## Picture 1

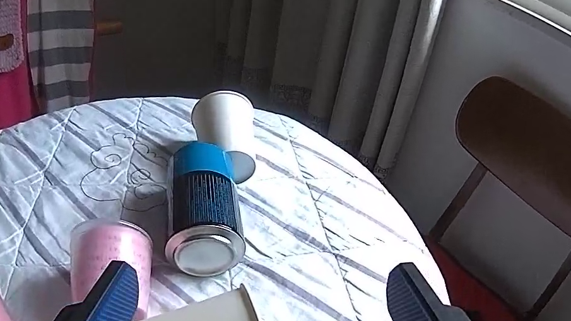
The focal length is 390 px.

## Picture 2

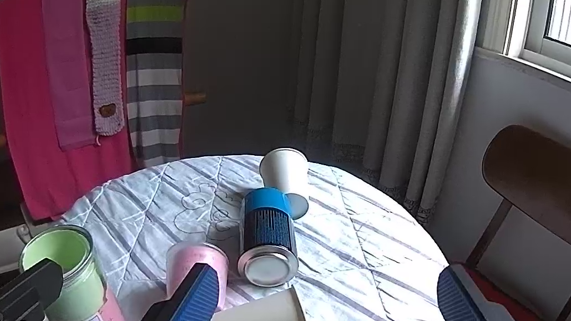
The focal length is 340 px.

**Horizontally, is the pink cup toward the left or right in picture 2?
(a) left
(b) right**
a

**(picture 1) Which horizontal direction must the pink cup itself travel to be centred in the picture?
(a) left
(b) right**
b

